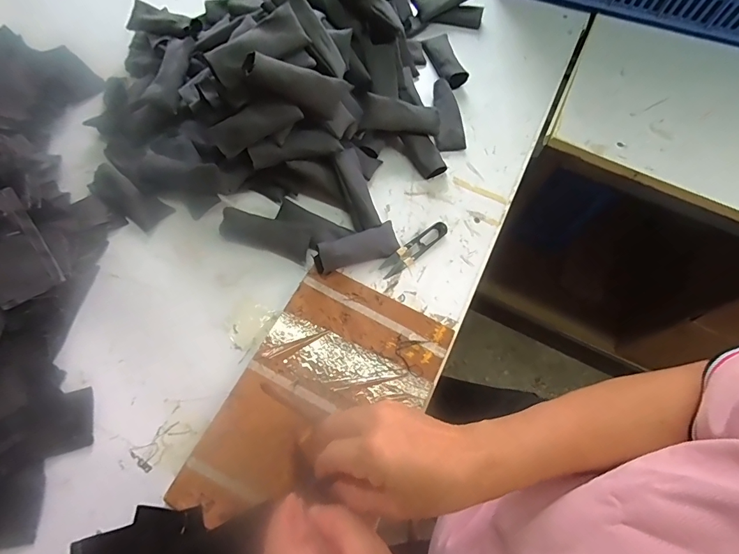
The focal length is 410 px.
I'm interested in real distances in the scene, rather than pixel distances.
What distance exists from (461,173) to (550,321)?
747 millimetres

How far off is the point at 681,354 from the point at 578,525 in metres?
0.886

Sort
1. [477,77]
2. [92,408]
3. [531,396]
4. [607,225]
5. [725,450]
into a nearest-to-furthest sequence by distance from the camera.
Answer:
[725,450] → [92,408] → [531,396] → [477,77] → [607,225]

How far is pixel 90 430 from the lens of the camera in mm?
395

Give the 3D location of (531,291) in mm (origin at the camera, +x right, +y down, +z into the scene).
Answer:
(458, 42, 1145)

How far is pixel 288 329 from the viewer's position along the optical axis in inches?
17.10

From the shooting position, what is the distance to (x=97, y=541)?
0.358 metres

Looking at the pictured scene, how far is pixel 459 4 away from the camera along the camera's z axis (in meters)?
0.658

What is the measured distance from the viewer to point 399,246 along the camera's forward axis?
49.1cm

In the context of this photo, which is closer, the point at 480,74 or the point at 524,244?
the point at 480,74

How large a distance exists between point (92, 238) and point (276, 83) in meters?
0.270

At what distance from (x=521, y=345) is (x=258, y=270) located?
98.3 cm

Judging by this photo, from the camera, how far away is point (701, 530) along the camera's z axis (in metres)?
0.202

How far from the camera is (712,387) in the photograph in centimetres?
27.5

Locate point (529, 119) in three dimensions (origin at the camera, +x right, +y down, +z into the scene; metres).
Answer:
(0.232, -0.228, 0.588)

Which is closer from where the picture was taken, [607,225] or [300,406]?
[300,406]

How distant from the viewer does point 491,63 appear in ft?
2.089

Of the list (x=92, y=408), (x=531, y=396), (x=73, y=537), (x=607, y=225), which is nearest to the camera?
(x=73, y=537)

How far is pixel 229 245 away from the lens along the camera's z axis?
1.586ft

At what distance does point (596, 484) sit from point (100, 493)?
41.4 cm

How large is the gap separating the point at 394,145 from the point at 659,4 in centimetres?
52.0

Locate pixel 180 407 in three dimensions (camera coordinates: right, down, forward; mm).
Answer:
(-192, 133, 413)

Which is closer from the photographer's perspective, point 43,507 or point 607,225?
point 43,507
